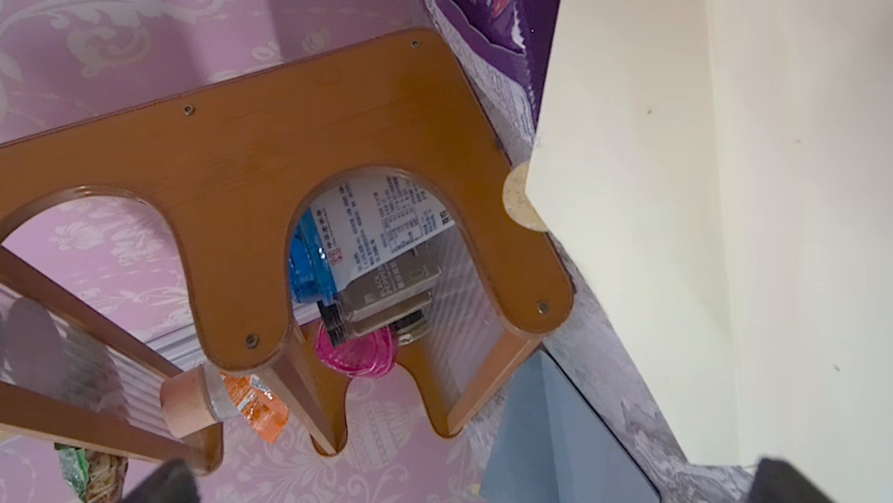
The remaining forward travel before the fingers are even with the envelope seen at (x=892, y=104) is 5 centimetres.
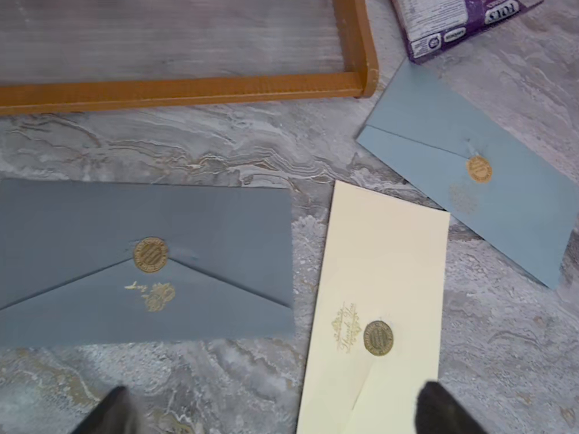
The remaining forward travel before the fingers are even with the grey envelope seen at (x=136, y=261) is 17 centimetres.
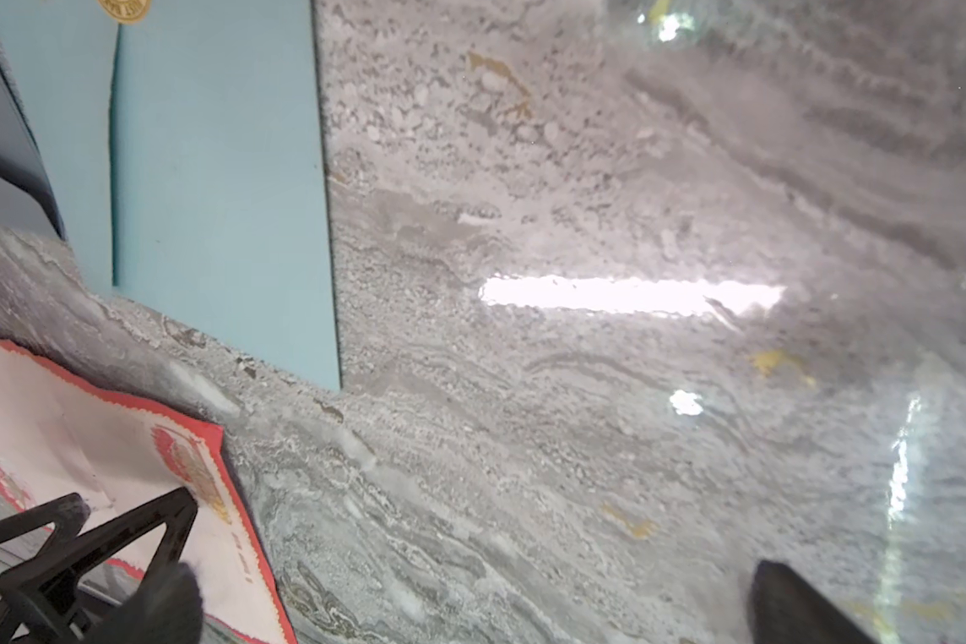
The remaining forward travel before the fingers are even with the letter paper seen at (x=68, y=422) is 17 centimetres.
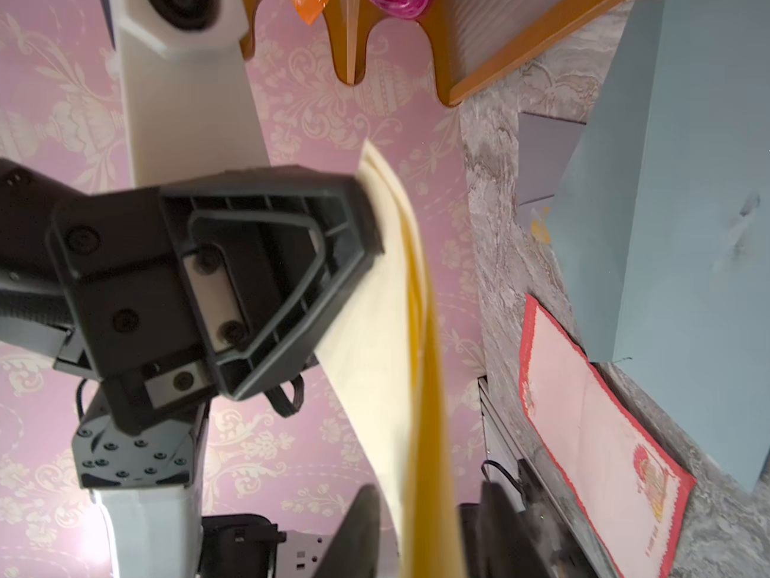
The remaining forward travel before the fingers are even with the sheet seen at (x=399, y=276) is 1 centimetre.
